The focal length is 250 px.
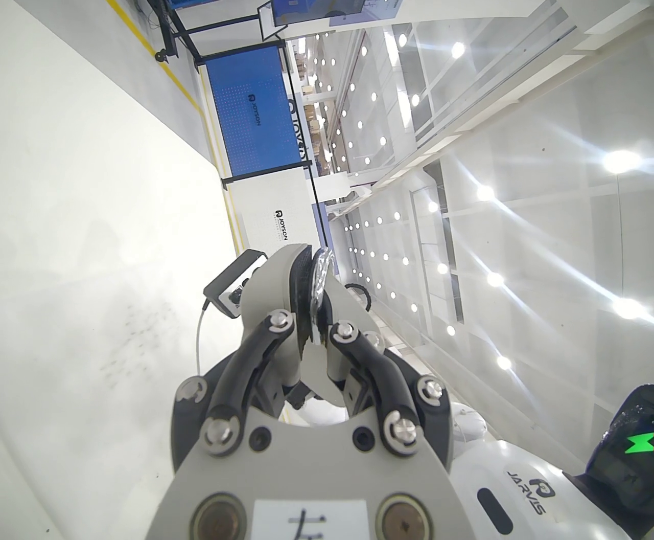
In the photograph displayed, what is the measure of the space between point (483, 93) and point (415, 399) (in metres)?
4.884

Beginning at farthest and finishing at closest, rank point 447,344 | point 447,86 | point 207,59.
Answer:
1. point 447,344
2. point 447,86
3. point 207,59

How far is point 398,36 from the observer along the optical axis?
404.8 centimetres

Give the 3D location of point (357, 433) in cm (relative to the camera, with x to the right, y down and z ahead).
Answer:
(1.0, 4.3, 6.2)

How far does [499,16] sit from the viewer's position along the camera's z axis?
8.473 feet

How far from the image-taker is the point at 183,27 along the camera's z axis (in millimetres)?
2183

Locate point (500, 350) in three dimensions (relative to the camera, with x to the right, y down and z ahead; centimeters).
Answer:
(326.4, 142.6, 420.1)

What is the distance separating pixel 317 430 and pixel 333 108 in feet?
23.357

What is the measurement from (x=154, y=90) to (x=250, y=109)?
141.4 cm

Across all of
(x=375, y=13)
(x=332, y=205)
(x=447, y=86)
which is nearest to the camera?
(x=375, y=13)

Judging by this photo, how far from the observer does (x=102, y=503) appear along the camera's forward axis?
0.593ft

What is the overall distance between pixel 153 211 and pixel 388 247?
6.409 m

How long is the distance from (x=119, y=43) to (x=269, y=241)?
7.016 ft

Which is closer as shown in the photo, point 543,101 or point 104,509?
point 104,509

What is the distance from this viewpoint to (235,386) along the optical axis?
0.228ft

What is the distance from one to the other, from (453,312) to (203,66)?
5.796 meters

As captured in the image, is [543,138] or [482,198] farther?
[482,198]

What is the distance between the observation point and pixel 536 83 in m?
2.856

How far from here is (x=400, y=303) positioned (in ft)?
21.042

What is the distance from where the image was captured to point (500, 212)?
3.744 m

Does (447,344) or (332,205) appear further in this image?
(332,205)

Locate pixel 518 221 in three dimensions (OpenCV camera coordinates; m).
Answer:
(3.022, -0.722, 3.532)

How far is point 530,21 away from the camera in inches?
104.75
